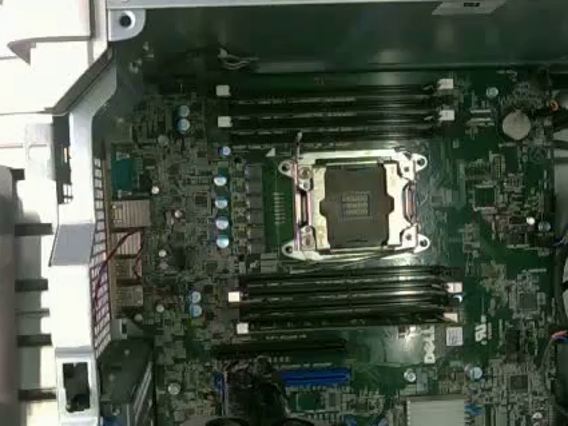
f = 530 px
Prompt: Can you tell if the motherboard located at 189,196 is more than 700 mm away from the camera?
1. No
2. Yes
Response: 1

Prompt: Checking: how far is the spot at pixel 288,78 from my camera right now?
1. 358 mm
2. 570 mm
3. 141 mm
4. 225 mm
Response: 1

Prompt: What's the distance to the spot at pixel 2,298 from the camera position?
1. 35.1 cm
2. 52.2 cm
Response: 1

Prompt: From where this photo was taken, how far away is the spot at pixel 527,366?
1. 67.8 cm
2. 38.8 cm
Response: 2

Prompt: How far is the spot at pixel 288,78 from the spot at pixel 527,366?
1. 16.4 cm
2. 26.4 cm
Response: 2

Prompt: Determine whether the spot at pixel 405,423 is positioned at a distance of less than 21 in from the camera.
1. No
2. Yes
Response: 2

